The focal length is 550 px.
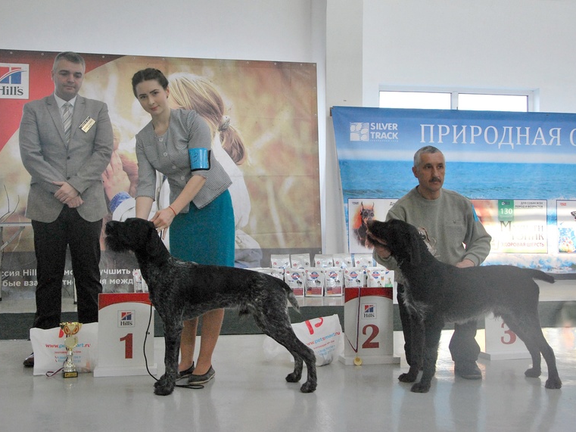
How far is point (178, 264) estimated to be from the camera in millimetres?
2609

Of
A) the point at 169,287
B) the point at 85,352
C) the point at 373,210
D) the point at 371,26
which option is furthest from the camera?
the point at 371,26

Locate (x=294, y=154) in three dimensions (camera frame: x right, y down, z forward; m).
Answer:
(0.07, -0.66, 5.92)

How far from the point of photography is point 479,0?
7231 mm

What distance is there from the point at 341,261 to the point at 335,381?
2.88 m

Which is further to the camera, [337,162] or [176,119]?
[337,162]

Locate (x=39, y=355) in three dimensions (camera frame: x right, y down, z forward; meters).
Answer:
(-1.33, 0.74, 2.97)

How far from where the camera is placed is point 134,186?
577cm

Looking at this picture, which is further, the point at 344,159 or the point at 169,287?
the point at 344,159

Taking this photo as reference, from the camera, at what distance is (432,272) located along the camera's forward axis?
104 inches

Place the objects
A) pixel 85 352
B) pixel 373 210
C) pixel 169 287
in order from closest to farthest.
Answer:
pixel 169 287 → pixel 85 352 → pixel 373 210

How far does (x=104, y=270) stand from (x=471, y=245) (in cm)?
388

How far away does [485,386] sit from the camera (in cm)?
271

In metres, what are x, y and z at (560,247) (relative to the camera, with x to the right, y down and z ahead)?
(3.14, 0.36, 6.35)

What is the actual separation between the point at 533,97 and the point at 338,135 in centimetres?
337

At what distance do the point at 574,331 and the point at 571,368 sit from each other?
1307mm

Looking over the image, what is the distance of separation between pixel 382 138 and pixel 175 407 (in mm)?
4189

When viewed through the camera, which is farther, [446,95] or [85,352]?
[446,95]

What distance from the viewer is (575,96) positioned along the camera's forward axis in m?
7.45

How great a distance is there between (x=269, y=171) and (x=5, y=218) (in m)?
2.70

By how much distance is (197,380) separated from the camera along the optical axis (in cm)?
275

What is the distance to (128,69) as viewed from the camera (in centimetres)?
573

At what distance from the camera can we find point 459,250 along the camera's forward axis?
3.04 m
